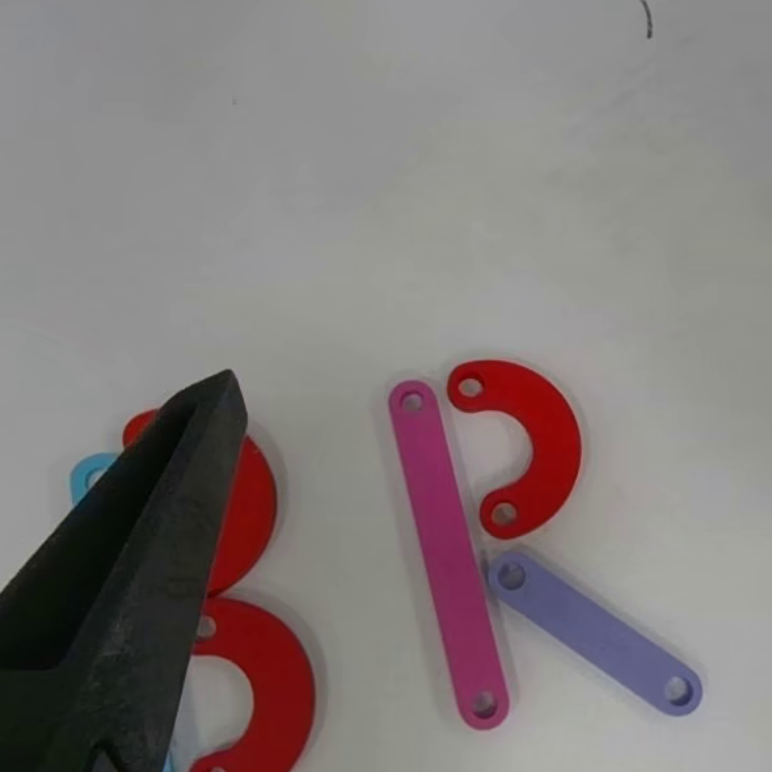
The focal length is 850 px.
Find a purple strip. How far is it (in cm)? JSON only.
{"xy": [594, 632], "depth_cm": 30.2}
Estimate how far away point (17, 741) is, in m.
0.067
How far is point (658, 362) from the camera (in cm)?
33.7
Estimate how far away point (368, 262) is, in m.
0.343
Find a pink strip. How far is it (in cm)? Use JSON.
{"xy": [446, 555], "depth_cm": 30.6}
